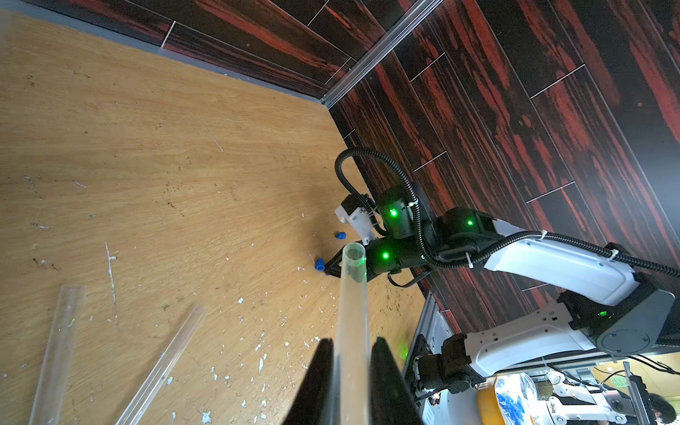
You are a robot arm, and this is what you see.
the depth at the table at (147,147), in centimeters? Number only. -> 30.9
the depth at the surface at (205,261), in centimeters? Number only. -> 30.9
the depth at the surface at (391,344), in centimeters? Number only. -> 55.3
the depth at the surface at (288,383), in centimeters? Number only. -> 33.0
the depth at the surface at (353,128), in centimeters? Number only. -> 82.3
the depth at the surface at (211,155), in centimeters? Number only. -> 38.1
